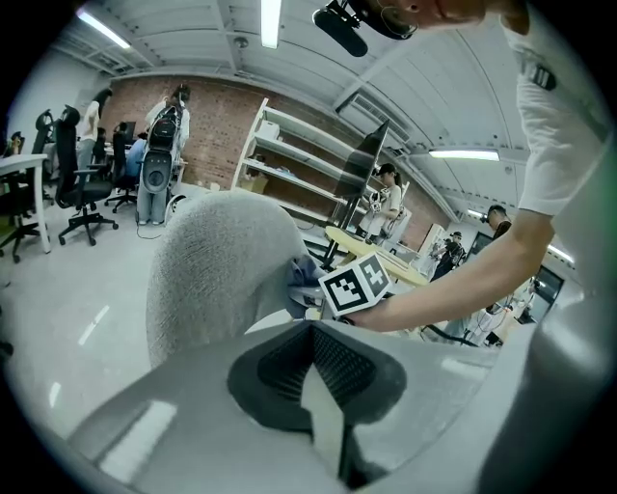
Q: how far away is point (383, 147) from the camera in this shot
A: ~248.7 centimeters
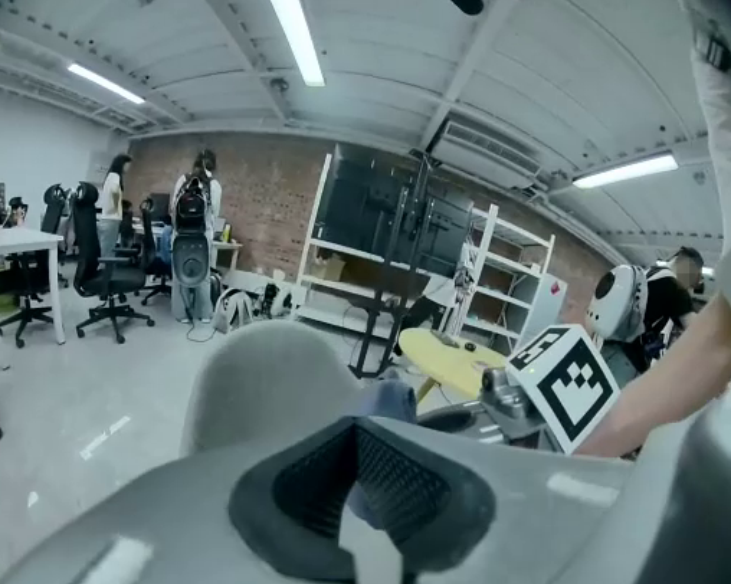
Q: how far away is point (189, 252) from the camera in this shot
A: ~147.2 centimeters
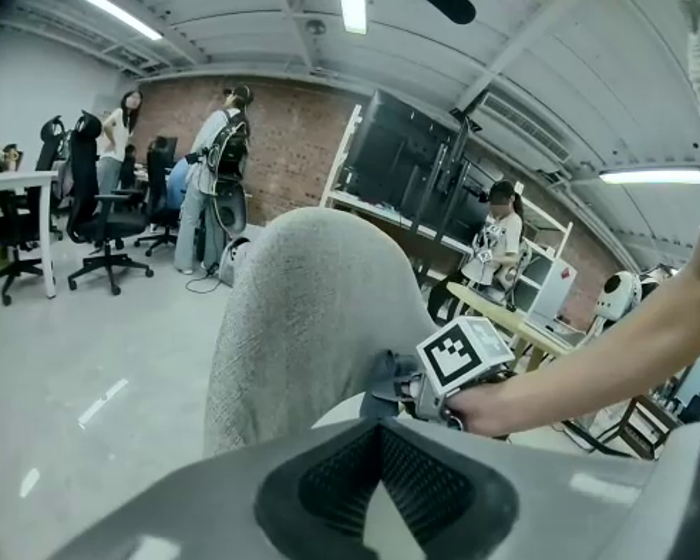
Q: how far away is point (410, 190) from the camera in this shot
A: ~133.9 centimeters
